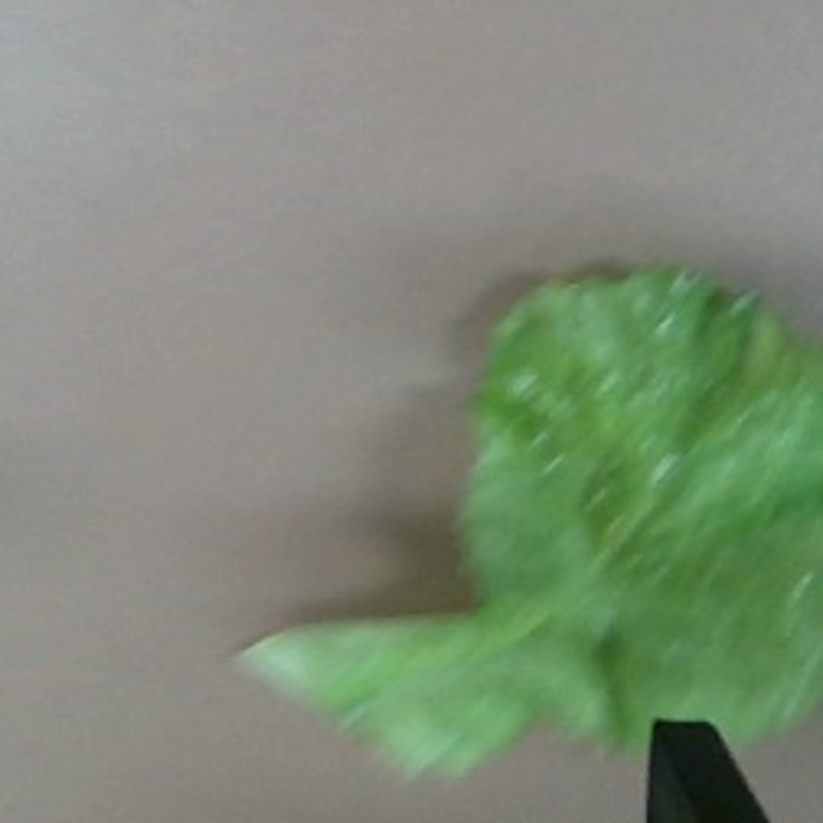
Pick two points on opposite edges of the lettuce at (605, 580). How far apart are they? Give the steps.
True size ~ 14.7 cm
Endpoints: (455, 777), (794, 333)
Size in pixels = sqrt((794 - 455)**2 + (777 - 333)**2) = 559 px
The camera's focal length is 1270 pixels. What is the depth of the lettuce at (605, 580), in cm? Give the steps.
Distance from the camera = focal length * true size / size in pixels = 1270 * 14.7 / 559 = 33.4 cm
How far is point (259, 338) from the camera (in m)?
0.326
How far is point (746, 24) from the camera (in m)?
0.317
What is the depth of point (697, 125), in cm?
32.0
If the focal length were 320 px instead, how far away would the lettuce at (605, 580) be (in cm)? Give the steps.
Distance from the camera = focal length * true size / size in pixels = 320 * 14.7 / 559 = 8.4 cm
